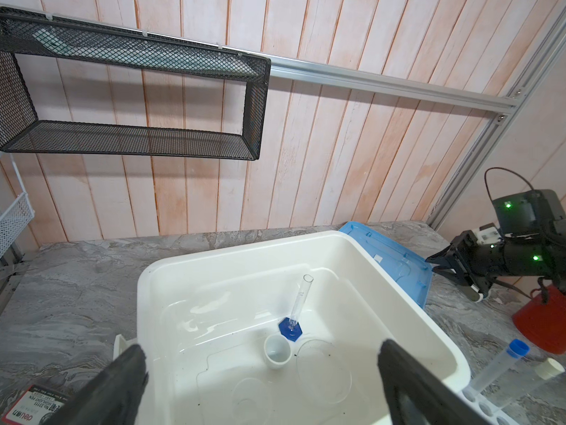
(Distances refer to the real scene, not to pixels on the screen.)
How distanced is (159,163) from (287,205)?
331 mm

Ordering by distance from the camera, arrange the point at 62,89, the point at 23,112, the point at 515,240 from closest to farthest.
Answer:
the point at 23,112
the point at 62,89
the point at 515,240

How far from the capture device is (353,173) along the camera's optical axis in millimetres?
687

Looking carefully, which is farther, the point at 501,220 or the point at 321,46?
the point at 321,46

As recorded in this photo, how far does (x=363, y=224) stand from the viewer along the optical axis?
2.649 feet

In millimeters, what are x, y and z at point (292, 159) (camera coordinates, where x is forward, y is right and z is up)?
(592, 19, 120)

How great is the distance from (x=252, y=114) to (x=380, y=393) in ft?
1.54

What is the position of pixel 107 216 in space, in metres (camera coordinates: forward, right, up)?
(0.489, -0.387, -0.008)

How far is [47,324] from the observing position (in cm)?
34.7

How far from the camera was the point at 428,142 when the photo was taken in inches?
28.62

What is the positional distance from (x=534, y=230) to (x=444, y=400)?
492mm

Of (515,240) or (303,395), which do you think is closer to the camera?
(303,395)

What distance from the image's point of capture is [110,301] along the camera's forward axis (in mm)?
401

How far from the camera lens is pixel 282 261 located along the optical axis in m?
0.38

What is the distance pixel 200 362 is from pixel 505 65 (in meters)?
0.94

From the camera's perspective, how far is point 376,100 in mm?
596

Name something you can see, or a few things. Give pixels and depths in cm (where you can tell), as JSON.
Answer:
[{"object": "clear round dish", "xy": [323, 371]}, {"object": "white-capped tube", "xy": [549, 367]}, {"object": "blue-capped tube", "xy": [502, 367], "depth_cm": 33.7}, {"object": "small cup", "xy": [277, 355], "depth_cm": 38.2}]

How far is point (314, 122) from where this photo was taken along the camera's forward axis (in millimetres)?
564
